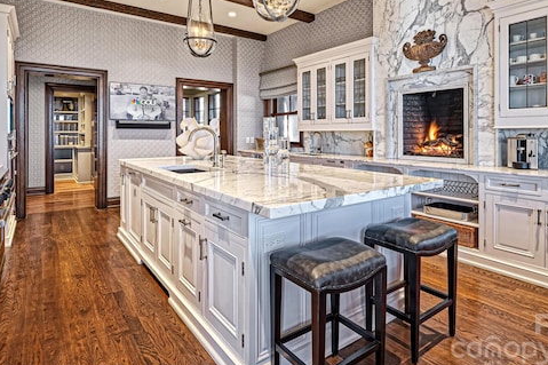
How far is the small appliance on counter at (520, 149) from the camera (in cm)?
317.0
